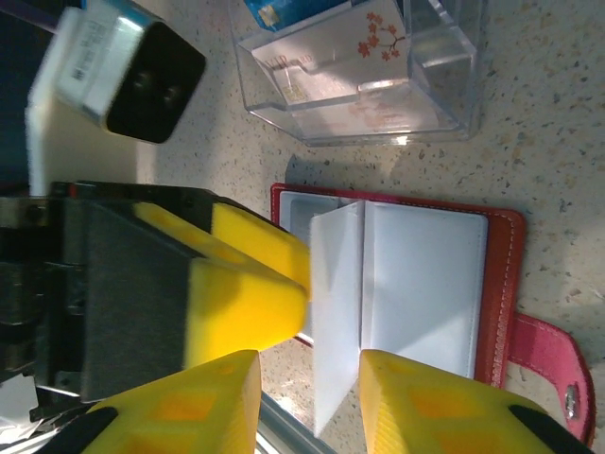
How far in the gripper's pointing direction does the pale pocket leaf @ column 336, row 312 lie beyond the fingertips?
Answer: That'd be 6.9 cm.
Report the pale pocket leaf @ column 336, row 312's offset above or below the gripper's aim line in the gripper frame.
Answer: It's 3.8 cm down.
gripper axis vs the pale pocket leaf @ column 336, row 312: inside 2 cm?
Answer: Nope.
